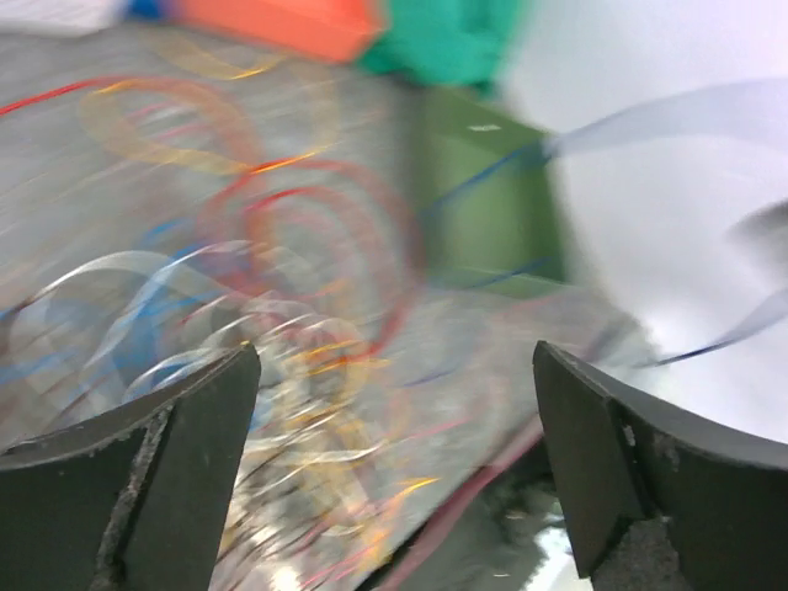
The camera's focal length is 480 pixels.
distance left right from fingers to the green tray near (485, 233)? right: 10.0 cm
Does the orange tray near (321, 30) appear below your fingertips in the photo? no
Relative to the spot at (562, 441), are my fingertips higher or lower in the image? higher
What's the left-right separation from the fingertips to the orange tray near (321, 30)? left: 7.1 cm
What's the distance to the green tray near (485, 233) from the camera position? 55.9 cm
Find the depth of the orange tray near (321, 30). 44.2 cm
